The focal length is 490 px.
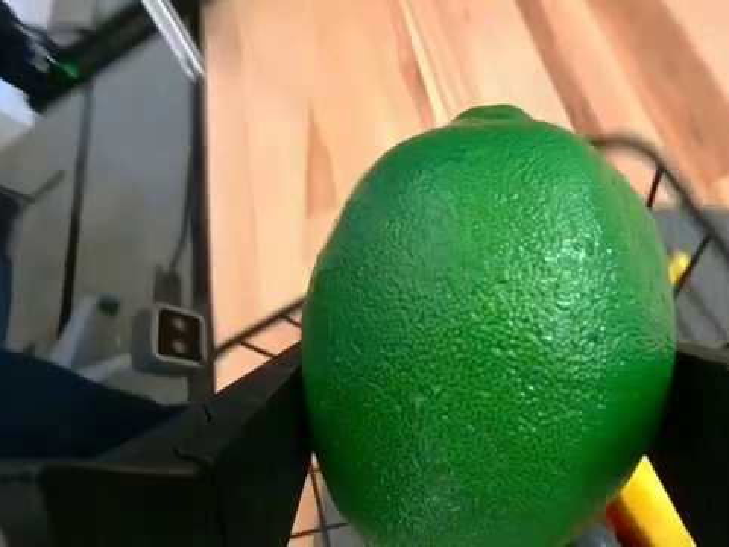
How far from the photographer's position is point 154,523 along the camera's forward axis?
5.2 cm

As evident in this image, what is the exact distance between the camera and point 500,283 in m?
0.070

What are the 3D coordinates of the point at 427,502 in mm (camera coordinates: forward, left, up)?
(75, -10, -35)

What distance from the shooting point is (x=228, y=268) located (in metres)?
0.432

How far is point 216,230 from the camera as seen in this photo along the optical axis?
0.455m

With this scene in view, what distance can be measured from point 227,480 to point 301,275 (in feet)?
1.063

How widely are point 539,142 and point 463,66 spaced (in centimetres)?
33.2

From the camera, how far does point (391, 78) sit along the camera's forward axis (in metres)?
0.408

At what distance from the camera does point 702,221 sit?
0.250 metres

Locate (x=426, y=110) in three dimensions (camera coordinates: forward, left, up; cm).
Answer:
(37.9, -4.9, 12.7)

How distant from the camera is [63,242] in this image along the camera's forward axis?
222.2 cm

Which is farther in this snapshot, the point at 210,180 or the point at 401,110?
the point at 210,180

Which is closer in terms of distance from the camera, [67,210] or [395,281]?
[395,281]

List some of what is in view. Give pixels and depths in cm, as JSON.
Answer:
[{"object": "green lime", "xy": [491, 325], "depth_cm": 7.0}]

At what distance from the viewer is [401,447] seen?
0.245 feet

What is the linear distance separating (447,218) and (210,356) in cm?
35.5

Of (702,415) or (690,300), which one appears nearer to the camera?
(702,415)

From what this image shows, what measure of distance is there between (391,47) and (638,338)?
15.91 inches
